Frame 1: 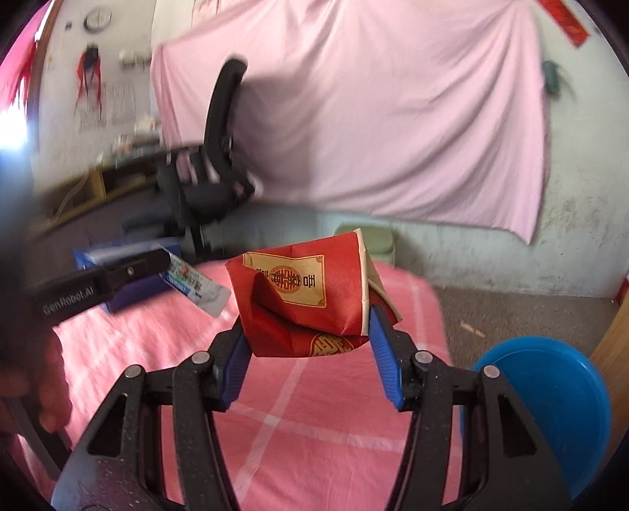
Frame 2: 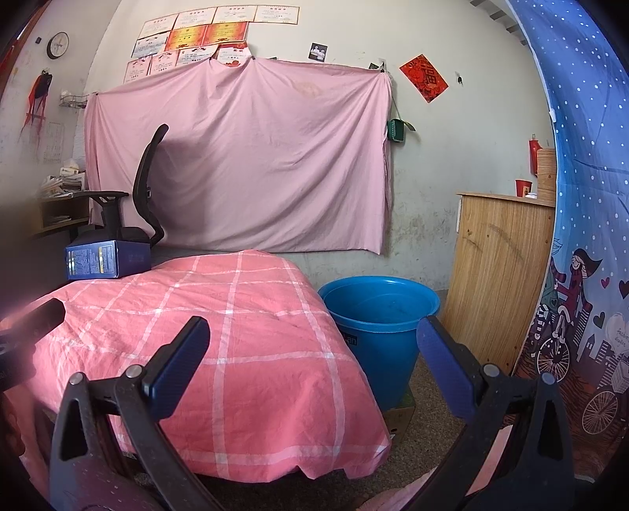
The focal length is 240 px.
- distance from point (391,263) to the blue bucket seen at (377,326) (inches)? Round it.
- 47 in
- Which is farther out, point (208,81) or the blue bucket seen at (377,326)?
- Point (208,81)
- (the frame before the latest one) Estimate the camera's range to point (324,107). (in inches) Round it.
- 33 in
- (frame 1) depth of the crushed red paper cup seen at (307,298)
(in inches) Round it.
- 4 in
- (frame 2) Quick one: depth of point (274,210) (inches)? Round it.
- 48 in
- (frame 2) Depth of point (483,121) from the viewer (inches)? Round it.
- 54 in
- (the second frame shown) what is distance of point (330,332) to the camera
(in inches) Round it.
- 10 in
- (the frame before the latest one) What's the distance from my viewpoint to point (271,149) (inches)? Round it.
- 38 in
